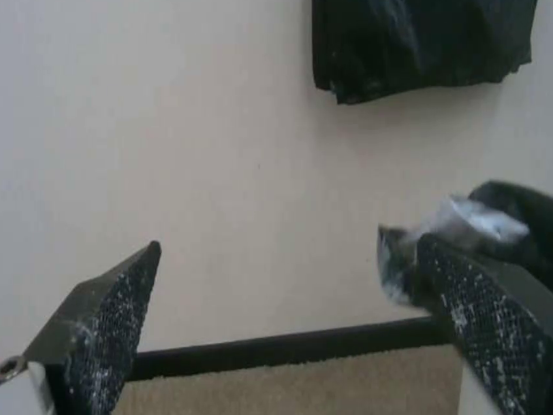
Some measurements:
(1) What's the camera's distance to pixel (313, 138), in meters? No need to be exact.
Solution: 0.52 m
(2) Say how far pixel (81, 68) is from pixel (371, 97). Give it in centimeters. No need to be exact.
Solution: 42 cm
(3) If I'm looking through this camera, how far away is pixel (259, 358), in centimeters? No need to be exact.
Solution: 64 cm
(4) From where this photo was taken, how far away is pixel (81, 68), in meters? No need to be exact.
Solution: 0.45 m
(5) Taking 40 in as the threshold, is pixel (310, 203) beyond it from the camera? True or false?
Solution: false
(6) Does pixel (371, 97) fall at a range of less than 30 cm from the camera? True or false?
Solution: false
